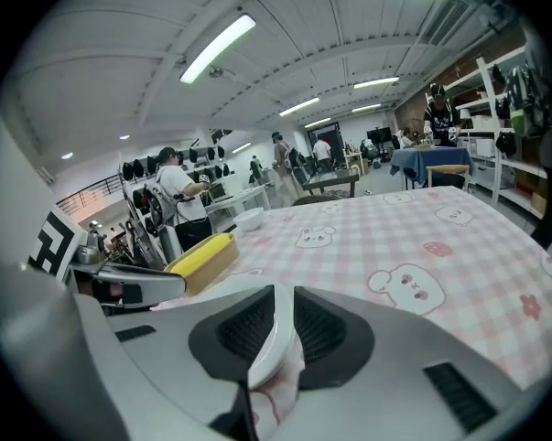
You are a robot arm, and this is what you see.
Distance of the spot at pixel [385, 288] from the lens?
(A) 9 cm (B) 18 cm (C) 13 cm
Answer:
C
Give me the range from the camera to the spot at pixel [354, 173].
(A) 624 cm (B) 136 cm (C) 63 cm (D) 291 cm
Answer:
B
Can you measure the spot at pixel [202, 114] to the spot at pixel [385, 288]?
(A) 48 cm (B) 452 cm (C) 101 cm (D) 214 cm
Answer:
B
